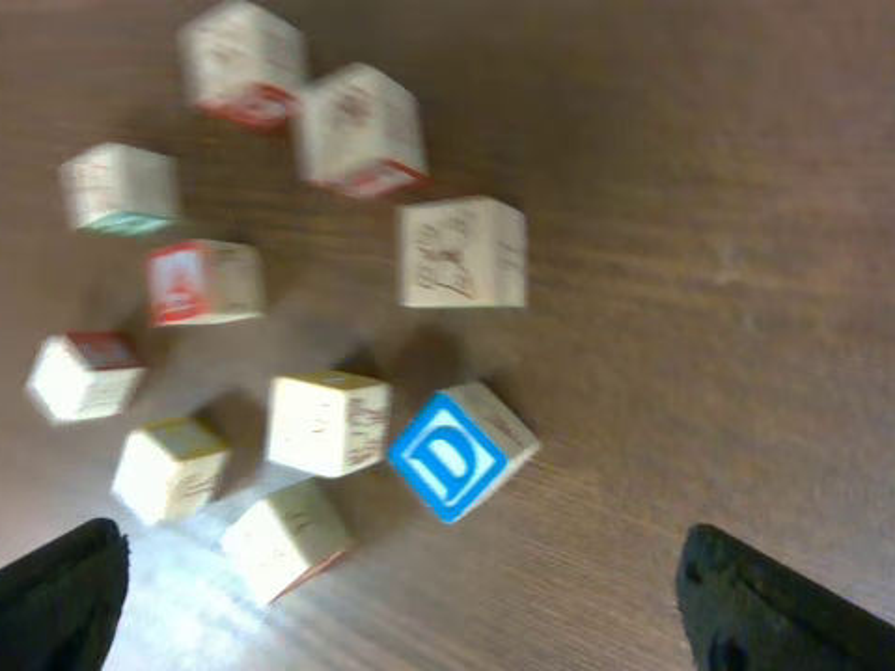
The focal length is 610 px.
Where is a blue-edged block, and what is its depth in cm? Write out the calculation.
Position in the image: (452, 463)
Edge pixels: (415, 489), (503, 406)
Size in pixels = √((503 − 415)² + (489 − 406)²) = 121 px
Real size ≈ 3.9 cm
Depth = focal length × real size ÷ size in pixels = 610 × 3.9 ÷ 121 = 19.7 cm
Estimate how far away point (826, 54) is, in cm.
16.0
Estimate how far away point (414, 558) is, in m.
0.23
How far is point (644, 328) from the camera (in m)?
0.18
